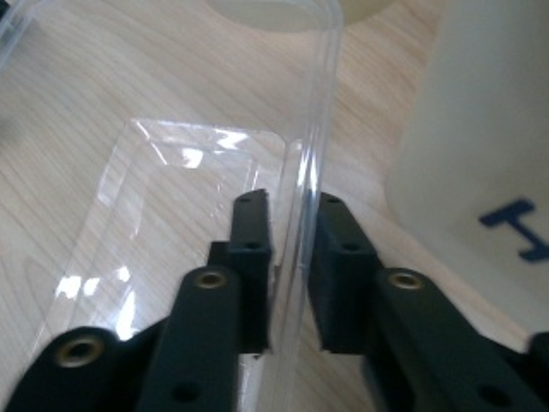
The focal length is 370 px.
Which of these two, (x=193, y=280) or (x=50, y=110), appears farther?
(x=50, y=110)

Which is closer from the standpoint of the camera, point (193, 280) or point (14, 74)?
point (193, 280)

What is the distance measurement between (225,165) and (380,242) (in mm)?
73

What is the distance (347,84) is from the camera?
7.17 inches

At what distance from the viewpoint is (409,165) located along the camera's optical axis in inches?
5.10

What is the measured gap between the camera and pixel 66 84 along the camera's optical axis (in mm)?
194

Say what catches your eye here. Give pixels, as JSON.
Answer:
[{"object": "clear container", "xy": [177, 172]}]

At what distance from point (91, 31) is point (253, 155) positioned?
0.436 feet

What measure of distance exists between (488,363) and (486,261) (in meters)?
0.081

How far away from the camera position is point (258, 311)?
0.254 feet

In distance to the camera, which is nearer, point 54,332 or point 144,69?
point 54,332

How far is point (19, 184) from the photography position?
0.168 meters

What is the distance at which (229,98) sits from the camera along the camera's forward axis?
0.183 metres

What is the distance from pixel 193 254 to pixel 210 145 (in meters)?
0.053

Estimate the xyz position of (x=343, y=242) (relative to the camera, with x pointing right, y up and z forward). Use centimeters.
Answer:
(1.4, -0.8, 7.9)

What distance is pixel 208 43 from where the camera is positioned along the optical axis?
0.655 feet

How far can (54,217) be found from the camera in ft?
0.525

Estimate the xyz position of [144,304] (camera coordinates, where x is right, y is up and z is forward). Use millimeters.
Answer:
(-50, -38, 142)
